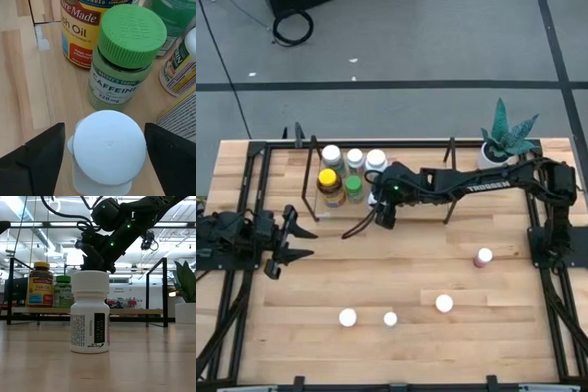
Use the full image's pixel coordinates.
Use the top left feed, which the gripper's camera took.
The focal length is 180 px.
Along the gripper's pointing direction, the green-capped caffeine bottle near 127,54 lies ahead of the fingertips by 0.021 meters.
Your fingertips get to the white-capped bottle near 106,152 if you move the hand 0.002 meters left, 0.001 meters down and 0.023 meters back.
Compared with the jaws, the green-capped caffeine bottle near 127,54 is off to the right.
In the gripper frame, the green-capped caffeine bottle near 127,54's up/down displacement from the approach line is 0.042 meters up.
